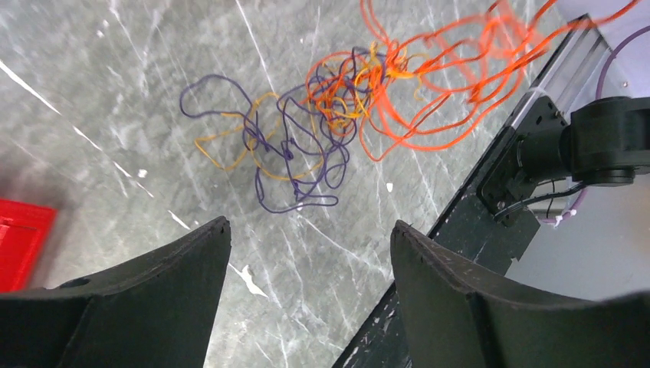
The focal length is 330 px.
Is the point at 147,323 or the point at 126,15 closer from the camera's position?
the point at 147,323

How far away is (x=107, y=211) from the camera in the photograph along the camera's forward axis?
26.7cm

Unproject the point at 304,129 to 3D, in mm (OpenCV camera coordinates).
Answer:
(-20, -58, 337)

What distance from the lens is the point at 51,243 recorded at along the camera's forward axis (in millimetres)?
252

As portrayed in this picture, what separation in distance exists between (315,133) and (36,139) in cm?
23.2

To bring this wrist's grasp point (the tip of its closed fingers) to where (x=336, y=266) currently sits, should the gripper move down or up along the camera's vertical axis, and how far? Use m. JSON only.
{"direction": "down", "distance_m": 0.064}

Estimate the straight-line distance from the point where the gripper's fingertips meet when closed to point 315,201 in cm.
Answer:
18.6

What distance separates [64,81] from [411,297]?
1.009 feet

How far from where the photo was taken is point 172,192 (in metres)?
0.287

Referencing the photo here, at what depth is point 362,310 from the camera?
34.5 cm

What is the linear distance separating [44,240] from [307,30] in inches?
11.59

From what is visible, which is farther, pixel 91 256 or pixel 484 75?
pixel 484 75

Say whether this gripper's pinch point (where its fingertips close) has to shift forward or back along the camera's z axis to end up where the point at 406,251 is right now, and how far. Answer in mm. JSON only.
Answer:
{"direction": "back", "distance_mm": 31}

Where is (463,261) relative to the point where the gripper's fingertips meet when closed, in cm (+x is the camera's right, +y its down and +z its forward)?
(4.7, 0.5, -5.2)

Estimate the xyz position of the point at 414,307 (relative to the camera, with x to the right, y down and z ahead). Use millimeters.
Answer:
(30, 40, 109)

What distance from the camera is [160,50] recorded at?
29.2 centimetres

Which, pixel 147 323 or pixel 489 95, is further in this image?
pixel 489 95

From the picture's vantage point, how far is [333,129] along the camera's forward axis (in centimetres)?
34.9

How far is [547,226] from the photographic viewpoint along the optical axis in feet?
1.494

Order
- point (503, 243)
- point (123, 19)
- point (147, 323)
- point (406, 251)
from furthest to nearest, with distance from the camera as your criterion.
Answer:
point (503, 243)
point (123, 19)
point (406, 251)
point (147, 323)

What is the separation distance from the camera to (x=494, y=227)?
0.418 m

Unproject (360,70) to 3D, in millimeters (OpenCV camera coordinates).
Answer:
(40, -129, 366)

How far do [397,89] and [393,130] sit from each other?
1.98 inches

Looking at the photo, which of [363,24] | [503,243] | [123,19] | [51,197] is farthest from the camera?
[503,243]

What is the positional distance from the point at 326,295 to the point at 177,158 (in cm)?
19.2

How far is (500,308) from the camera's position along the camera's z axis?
57mm

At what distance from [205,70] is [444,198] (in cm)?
29.7
